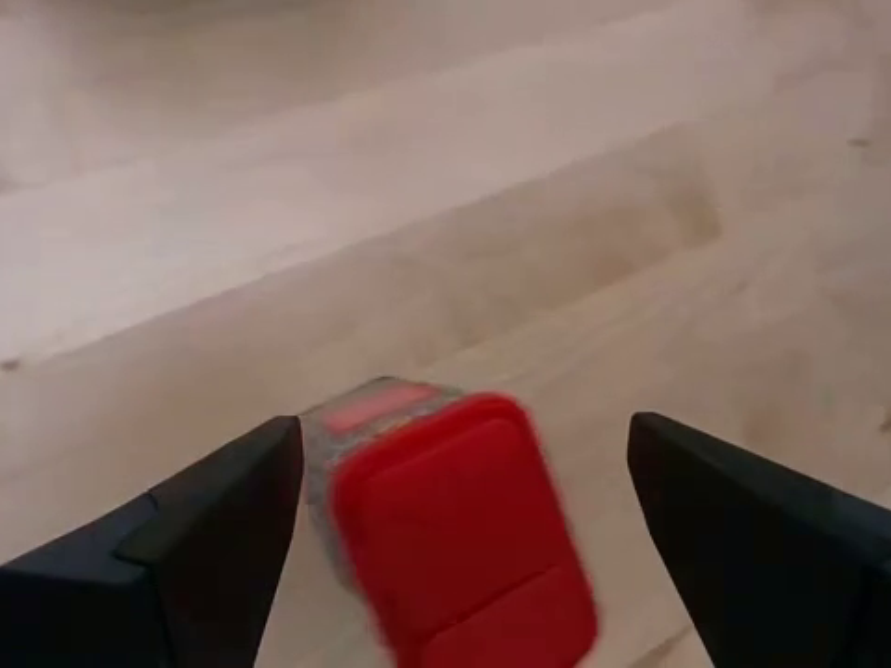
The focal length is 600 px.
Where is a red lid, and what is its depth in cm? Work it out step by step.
Pixel: (448, 511)
Endpoints: (361, 588), (562, 516)
Size in pixels = sqrt((562 - 361)^2 + (588 - 516)^2) = 214 px
True size ≈ 4.6 cm
Distance = focal length * true size / size in pixels = 600 * 4.6 / 214 = 12.9 cm
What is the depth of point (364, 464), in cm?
12.3
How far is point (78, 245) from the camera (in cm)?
17.5
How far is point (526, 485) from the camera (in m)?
0.130
